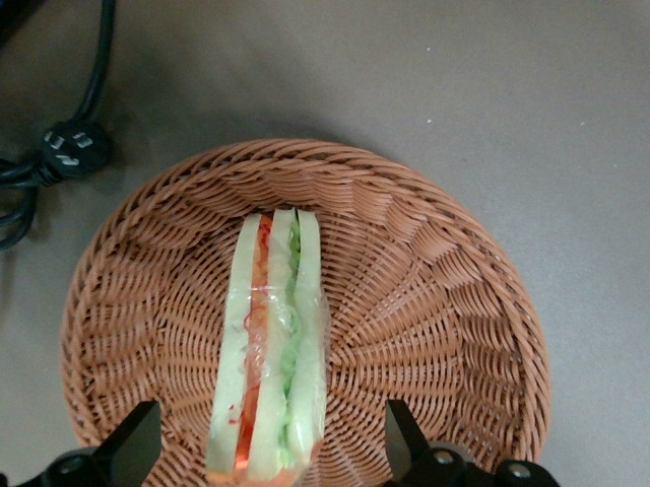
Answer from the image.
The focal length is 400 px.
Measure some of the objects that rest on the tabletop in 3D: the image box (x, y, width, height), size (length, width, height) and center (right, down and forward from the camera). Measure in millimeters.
black power plug: [40, 119, 70, 67], [52, 30, 42], [-155, -53, 255] mm

